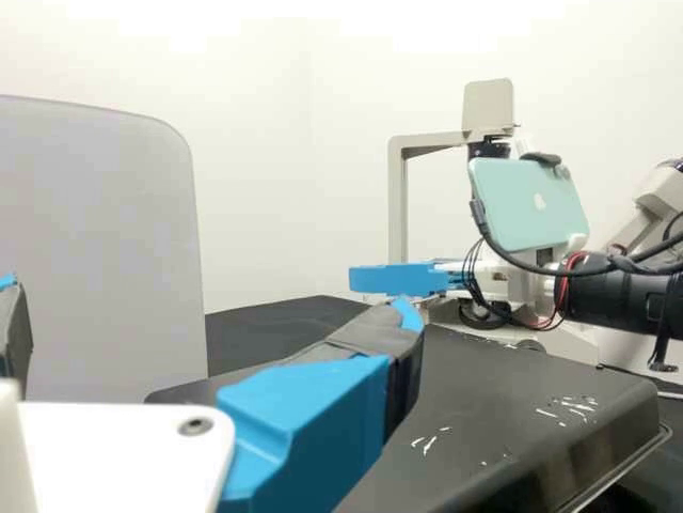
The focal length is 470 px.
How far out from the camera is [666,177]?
566 millimetres

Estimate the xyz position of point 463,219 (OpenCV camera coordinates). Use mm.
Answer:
(273, -85, 1045)

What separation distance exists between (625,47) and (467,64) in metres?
0.292

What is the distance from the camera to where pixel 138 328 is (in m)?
0.428

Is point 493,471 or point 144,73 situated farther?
point 144,73

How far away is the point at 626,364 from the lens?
0.753m

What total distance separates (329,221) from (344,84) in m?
0.363

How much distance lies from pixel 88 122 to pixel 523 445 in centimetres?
40.4

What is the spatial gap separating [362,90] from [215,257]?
1.831 feet

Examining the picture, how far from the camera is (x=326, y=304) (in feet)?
4.039

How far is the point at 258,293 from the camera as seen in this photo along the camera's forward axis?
128.5cm

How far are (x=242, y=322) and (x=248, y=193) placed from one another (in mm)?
350

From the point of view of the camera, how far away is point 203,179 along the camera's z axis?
45.69 inches

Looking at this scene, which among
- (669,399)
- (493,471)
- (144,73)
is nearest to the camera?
(493,471)

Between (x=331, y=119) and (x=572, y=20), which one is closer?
(x=572, y=20)

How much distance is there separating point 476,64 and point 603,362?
610mm

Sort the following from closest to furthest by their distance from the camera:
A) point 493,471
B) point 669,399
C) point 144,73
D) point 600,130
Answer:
point 493,471, point 669,399, point 600,130, point 144,73

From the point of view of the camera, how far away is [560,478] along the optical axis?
300 millimetres

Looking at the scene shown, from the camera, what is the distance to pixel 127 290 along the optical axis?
421 mm

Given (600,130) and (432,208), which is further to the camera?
(432,208)

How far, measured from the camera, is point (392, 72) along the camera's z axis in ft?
3.714

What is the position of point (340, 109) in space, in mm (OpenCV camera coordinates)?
(5, -394, 1267)

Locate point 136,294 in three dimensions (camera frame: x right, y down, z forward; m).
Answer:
(-0.180, 0.032, 0.426)
